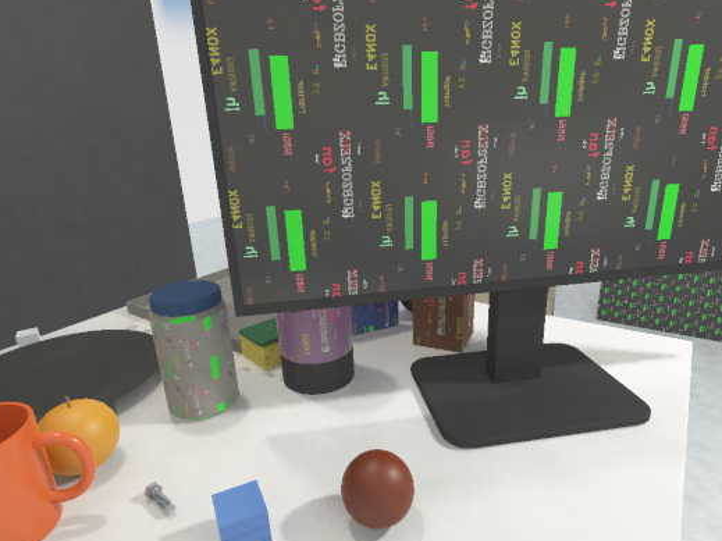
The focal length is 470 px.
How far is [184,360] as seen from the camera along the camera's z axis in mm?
478

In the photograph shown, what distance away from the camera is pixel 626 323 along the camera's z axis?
258.3 cm

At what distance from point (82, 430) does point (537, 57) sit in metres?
0.516

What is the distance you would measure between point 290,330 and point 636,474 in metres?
0.356

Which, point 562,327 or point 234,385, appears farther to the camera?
point 562,327

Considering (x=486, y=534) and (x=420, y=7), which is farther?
(x=420, y=7)

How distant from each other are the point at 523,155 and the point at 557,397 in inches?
10.03

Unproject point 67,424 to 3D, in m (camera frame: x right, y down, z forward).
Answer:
(-0.255, 0.135, 0.411)

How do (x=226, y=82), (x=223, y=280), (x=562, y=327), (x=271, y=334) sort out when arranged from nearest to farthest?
1. (x=226, y=82)
2. (x=271, y=334)
3. (x=562, y=327)
4. (x=223, y=280)

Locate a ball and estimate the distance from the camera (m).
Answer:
(377, 488), 0.336 m

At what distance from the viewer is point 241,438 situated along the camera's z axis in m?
0.473

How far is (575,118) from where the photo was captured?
44.3 centimetres

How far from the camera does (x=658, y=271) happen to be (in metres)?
0.507

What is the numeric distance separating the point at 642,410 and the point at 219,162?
470 mm

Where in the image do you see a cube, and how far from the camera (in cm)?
[242, 520], 33.2 cm

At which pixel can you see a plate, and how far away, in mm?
(53, 373), 611 mm

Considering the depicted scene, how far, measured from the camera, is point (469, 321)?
64.7 centimetres

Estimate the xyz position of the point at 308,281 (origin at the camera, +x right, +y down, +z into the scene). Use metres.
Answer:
(-0.051, 0.011, 0.452)

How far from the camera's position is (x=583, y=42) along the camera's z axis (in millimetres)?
424

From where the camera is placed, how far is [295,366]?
53.7 centimetres
